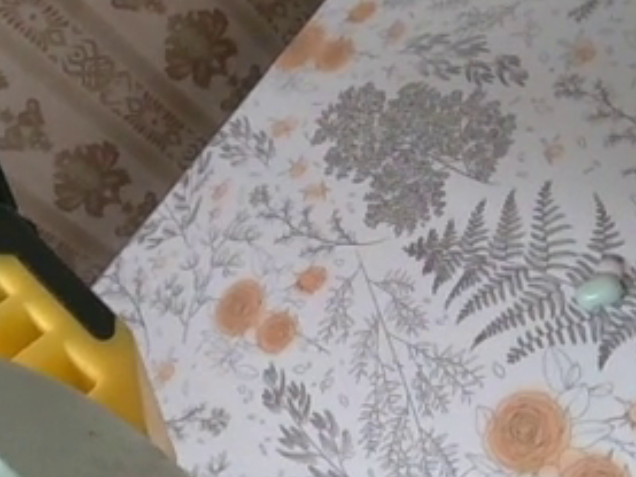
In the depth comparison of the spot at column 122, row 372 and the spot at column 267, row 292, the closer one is the spot at column 122, row 372.
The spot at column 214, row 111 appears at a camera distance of 77.1 cm.
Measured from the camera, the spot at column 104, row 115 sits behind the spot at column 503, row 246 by 22.2 cm.
